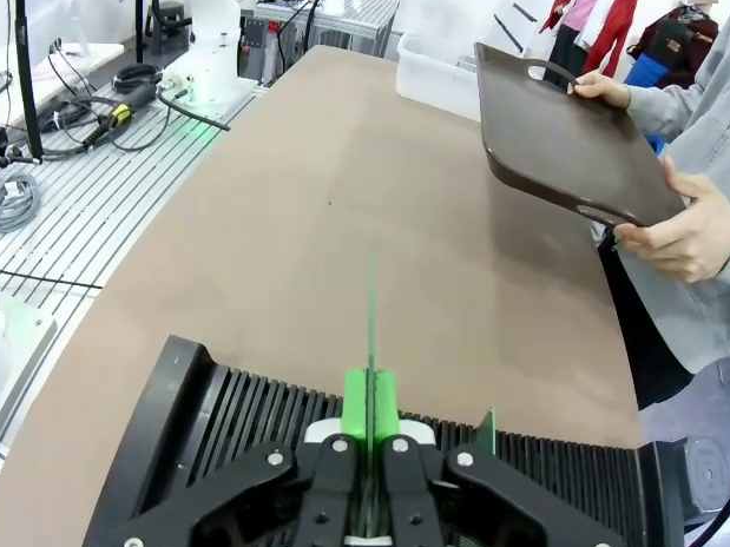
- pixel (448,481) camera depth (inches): 3.8
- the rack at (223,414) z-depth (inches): 11.4
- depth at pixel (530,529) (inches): 3.0
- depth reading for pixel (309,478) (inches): 3.8
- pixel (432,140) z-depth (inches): 27.5
